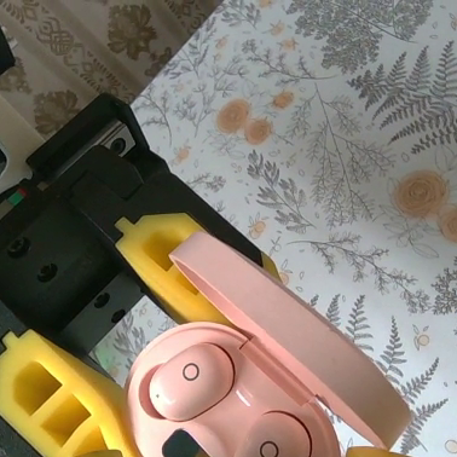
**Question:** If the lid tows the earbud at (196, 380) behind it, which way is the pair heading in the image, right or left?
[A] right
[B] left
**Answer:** A

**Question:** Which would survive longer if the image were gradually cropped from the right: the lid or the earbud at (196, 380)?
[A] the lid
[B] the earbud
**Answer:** B

